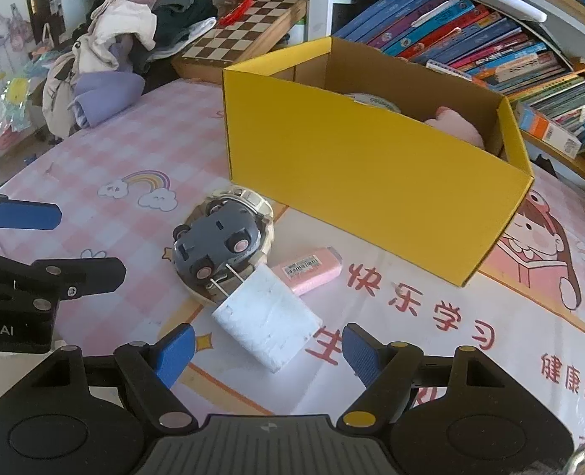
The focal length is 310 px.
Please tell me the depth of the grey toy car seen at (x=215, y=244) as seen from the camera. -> 19.8 cm.
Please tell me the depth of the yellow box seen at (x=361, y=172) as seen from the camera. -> 22.2 cm.
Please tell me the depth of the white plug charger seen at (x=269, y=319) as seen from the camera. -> 17.1 cm.
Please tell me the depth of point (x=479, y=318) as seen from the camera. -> 22.0 cm.
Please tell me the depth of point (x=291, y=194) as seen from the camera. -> 27.5 cm.
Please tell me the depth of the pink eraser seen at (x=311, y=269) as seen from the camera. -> 22.1 cm.
